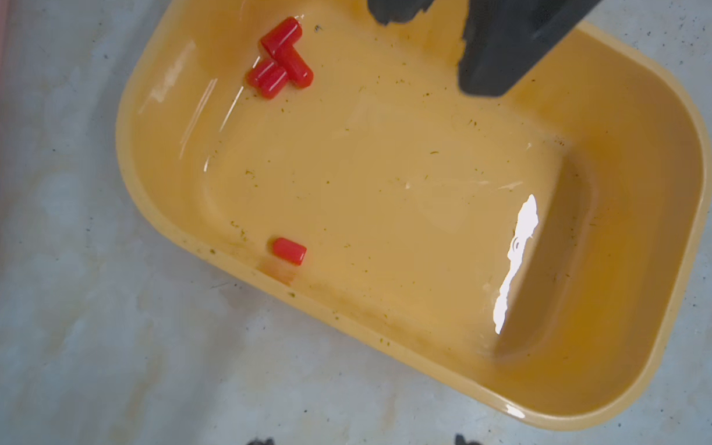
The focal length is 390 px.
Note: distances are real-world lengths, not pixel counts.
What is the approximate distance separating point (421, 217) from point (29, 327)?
20.8cm

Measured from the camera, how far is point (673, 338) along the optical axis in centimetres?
23.3

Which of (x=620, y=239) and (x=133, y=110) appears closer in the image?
(x=133, y=110)

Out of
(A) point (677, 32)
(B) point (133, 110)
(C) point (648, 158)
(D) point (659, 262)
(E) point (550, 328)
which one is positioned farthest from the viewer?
(A) point (677, 32)

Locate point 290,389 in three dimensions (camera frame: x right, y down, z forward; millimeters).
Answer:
(-34, 82, 202)

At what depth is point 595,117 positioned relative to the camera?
21.2cm

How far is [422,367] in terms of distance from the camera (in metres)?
0.148

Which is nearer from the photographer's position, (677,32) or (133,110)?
(133,110)

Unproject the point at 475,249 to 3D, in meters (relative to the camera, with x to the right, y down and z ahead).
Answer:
(0.067, 0.014, 0.220)

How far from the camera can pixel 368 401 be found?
0.206m

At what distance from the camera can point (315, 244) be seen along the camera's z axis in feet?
0.685

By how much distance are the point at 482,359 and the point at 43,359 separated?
22.4cm

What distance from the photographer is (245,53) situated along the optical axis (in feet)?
0.699

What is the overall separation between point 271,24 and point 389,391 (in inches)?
7.82

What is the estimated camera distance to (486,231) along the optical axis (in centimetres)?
22.3

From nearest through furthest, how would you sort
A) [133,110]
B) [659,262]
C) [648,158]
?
[133,110], [659,262], [648,158]

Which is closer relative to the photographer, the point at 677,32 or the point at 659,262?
the point at 659,262

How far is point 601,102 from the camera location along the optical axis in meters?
0.202

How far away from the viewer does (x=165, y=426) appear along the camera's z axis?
19.3 centimetres

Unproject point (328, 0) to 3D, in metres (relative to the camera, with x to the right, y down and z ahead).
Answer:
(-0.016, -0.117, 0.220)

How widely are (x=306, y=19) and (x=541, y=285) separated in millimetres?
195

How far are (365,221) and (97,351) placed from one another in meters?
0.151

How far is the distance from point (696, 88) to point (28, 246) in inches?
15.87
